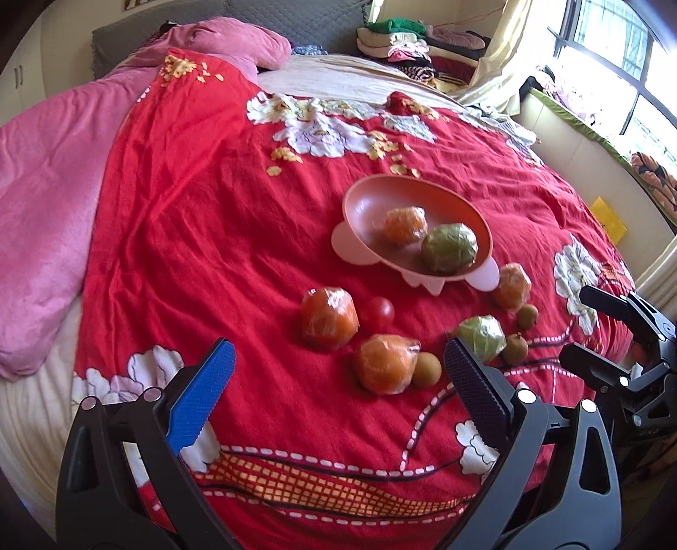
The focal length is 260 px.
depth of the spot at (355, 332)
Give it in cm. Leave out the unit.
17.1

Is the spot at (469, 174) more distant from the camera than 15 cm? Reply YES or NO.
YES

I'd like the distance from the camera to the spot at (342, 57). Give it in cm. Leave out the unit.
125.4

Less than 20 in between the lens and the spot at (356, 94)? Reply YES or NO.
NO

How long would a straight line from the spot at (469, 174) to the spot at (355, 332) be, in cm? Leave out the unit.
32.1

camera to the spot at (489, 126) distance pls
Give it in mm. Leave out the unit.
542

